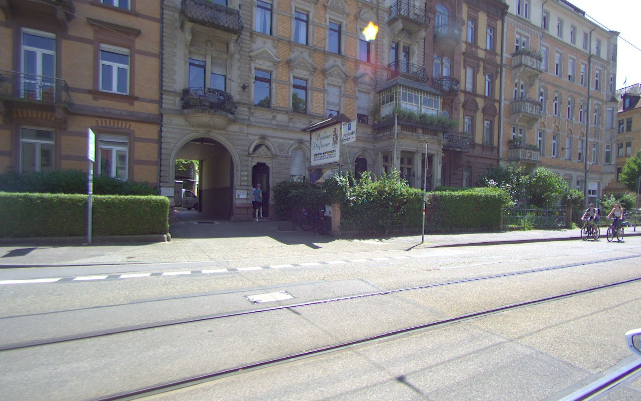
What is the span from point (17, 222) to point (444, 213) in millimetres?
15741

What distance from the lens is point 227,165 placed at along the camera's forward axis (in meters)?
19.3

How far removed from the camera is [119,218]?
9.61 meters

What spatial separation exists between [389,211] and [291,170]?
7033 millimetres

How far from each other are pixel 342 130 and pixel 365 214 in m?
3.42

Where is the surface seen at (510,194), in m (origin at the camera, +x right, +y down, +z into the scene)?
(11.87, -0.50, 20.80)

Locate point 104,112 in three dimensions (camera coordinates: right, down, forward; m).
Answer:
(-9.33, -3.73, 14.06)

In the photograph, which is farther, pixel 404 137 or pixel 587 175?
pixel 587 175

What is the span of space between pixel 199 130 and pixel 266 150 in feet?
11.4

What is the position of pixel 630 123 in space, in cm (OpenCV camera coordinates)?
(4542, -1133, 4859)

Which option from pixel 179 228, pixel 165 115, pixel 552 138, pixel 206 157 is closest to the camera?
pixel 179 228

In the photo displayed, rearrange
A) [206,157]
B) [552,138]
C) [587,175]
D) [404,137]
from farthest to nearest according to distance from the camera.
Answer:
[587,175] > [552,138] > [206,157] > [404,137]

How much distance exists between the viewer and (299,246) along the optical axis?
9754mm

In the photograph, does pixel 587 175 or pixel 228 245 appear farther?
pixel 587 175

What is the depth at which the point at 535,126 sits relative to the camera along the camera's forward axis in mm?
30530

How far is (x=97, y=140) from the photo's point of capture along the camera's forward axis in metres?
14.1

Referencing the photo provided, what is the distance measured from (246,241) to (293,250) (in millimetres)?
1887

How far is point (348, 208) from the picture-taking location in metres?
13.0

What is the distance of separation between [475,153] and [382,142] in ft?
34.3

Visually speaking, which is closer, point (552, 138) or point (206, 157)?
point (206, 157)

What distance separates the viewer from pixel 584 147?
3472 centimetres

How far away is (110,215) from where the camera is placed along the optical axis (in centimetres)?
953

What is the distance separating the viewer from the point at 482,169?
2312cm
